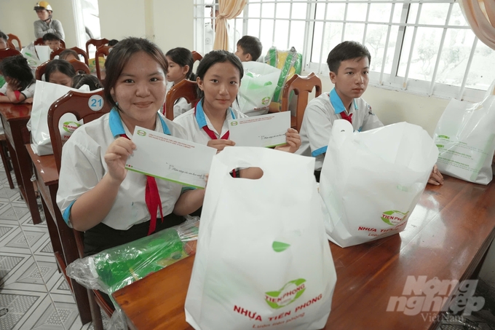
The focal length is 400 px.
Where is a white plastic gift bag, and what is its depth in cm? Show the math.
Position in the image: (373, 179)
Edge pixels: (331, 240), (411, 125)
Size in pixels = sqrt((411 - 331)^2 + (240 - 125)^2) = 140 px
Real size: about 40.8 cm
Distance = focal length * real size / size in pixels = 400 * 40.8 / 140 = 116.6 cm
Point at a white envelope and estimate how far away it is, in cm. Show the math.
Position in the image: (170, 158)
Edge pixels: (136, 148), (209, 169)
Size in pixels = sqrt((209 - 136)^2 + (169 - 148)^2) = 76 px
Real size: about 20.6 cm
Distance = focal length * real size / size in pixels = 400 * 20.6 / 76 = 108.4 cm
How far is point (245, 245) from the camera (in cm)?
81.0
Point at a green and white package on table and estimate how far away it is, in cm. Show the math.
Position in the image: (135, 258)
Edge pixels: (76, 280), (197, 233)
Size in pixels = sqrt((197 - 76)^2 + (280 - 233)^2) = 130 px
Real size: about 40.0 cm
Distance = focal length * real size / size in pixels = 400 * 40.0 / 130 = 123.1 cm
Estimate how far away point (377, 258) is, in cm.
116.8
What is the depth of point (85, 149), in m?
1.24
